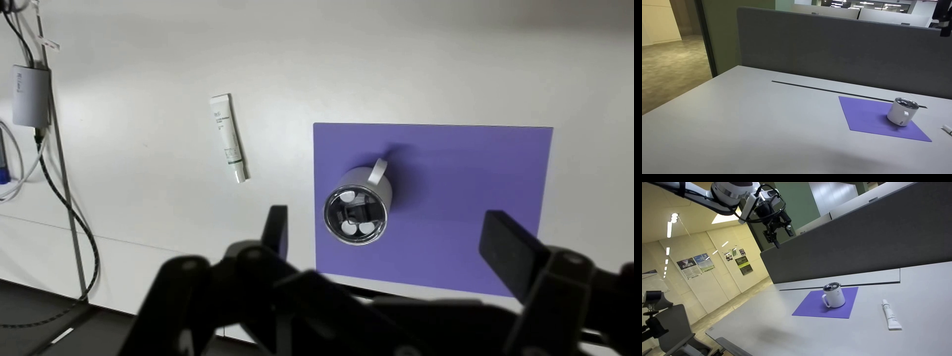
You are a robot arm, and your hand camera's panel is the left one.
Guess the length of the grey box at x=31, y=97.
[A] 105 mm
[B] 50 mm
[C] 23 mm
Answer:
[A]
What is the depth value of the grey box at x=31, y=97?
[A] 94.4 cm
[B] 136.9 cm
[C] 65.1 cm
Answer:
[C]
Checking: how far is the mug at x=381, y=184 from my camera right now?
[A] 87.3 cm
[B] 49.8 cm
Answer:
[B]
